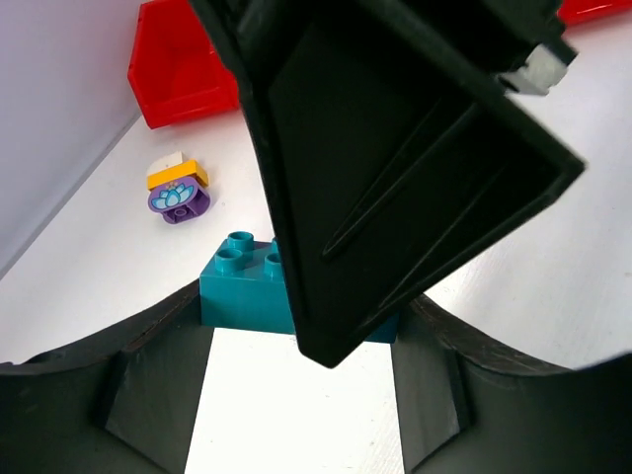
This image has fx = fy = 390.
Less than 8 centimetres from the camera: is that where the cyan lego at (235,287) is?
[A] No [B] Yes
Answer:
A
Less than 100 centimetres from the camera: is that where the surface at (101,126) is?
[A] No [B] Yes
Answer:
B
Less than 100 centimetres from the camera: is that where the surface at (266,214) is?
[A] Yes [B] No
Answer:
A
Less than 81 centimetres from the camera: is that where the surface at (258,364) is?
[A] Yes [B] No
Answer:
A
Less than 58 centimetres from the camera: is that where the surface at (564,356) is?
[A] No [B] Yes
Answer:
B
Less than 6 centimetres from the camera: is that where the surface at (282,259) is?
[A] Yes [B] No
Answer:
B
